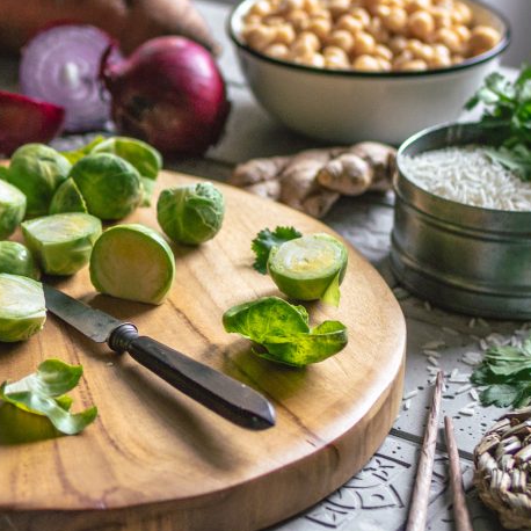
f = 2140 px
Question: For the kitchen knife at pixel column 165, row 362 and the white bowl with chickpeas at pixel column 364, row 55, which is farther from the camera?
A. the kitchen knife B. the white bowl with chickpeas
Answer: B

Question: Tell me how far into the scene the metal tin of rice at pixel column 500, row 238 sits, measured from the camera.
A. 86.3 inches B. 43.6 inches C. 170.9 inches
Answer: B

